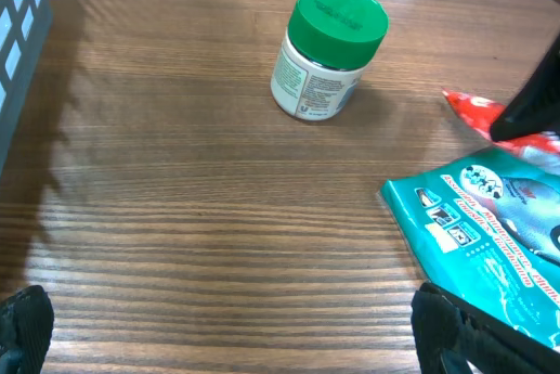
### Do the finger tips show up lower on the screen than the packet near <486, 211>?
yes

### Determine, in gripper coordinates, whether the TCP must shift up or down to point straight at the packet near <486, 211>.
down

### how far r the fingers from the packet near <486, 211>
24.4 centimetres

